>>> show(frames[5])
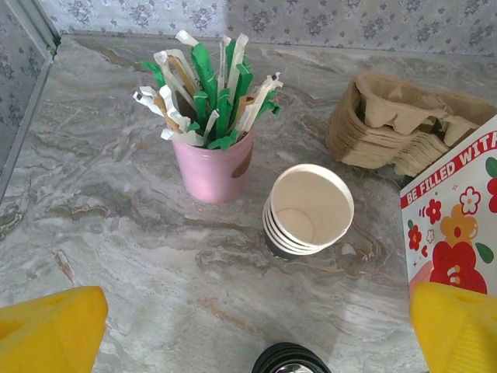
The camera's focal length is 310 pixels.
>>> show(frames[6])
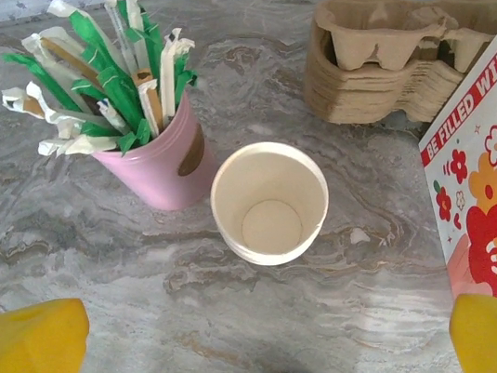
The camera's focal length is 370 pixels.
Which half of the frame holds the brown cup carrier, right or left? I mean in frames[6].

Right.

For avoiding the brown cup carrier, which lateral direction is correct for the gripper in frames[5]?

Left.

